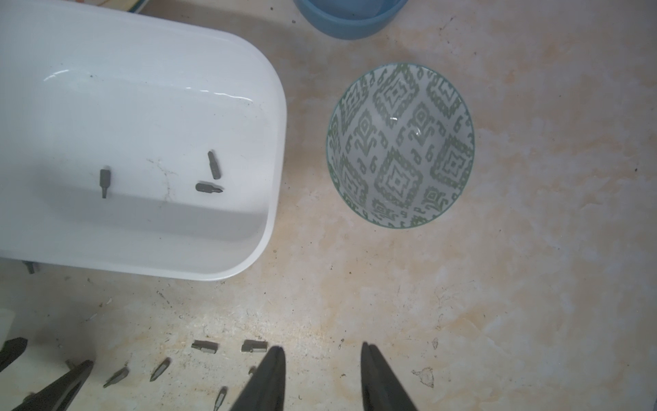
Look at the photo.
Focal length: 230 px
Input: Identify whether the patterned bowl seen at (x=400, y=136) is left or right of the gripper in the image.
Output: right
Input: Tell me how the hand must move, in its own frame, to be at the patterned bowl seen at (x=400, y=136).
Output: right 6.7cm, up 5.2cm, forward 17.1cm
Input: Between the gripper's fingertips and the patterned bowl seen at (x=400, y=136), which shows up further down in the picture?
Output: the gripper's fingertips
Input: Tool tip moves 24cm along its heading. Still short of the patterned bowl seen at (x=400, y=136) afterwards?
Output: no
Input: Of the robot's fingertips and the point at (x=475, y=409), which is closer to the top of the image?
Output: the robot's fingertips
